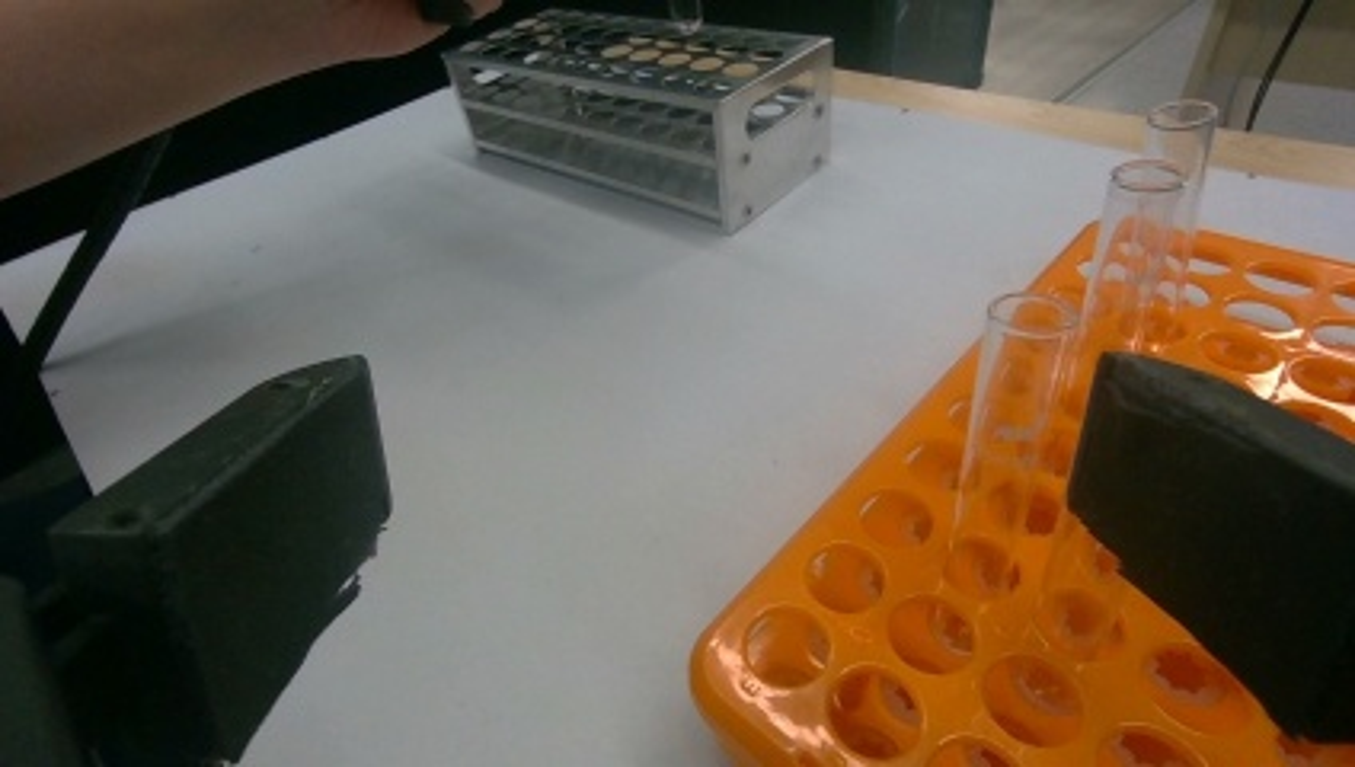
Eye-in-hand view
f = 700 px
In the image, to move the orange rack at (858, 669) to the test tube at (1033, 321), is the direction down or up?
up
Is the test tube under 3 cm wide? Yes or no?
yes
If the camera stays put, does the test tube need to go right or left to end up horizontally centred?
left
